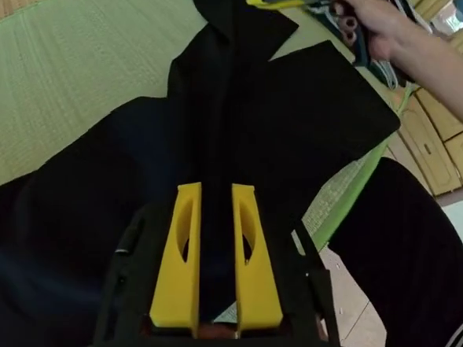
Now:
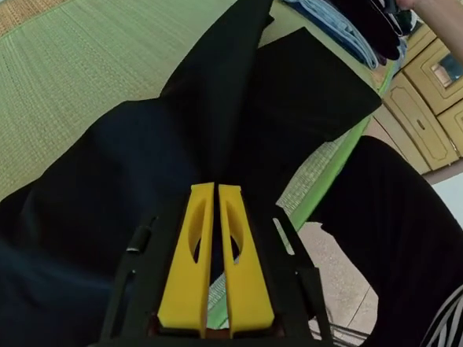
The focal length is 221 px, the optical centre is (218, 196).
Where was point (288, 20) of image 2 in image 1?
[312, 31]
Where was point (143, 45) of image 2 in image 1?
[166, 37]
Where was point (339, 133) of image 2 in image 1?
[363, 152]
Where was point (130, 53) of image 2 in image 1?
[151, 44]
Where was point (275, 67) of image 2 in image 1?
[302, 77]
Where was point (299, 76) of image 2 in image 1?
[324, 89]
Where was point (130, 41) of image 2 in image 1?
[153, 32]
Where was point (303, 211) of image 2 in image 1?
[325, 232]
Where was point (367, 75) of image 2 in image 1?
[387, 95]
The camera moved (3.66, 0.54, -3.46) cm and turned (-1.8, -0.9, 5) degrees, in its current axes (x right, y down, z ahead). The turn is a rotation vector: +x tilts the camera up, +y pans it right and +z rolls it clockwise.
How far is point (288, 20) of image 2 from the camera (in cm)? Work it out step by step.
Match in image 1: (312, 31)
Lens distortion: too large to triangulate
Depth by eye ≈ 58.1 cm
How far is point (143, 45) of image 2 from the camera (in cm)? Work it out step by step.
Match in image 1: (166, 37)
Lens distortion: too large to triangulate
Depth by eye ≈ 41.3 cm
